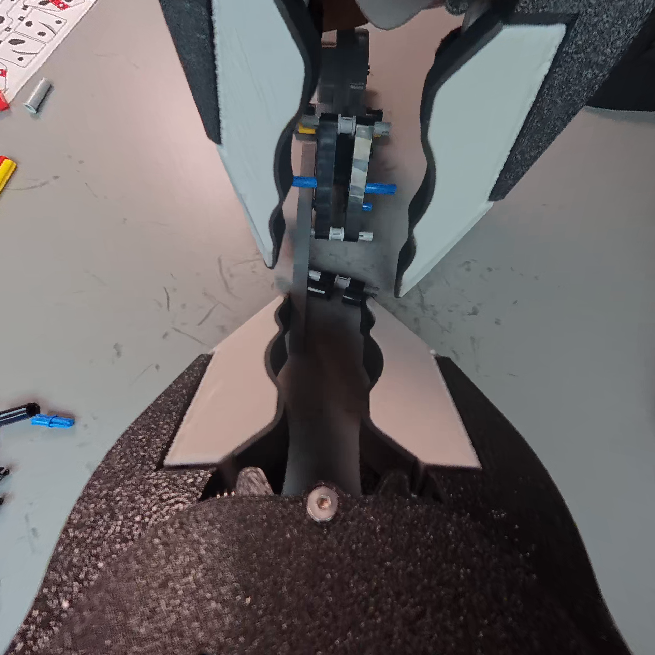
1. Give me the range from the camera to the black axle at (17,412).
about 12.9 cm
2. Give the depth of the grey sleeve at (37,96) relative to the camera.
about 17.4 cm
3. If you measured from the camera, how much farther would the printed sheet at (32,35) be than the long thin black beam at (301,248)?
about 2.9 cm
4. The spot at pixel (545,212) farther than the spot at pixel (177,326) by?
about 2.4 cm
5. So how far is the black lego assembly at (340,177) from the spot at pixel (156,605)?
about 16.5 cm
6. Depth comparison between the spot at pixel (644,96) and the black lego assembly at (340,177): which is farther?
the spot at pixel (644,96)
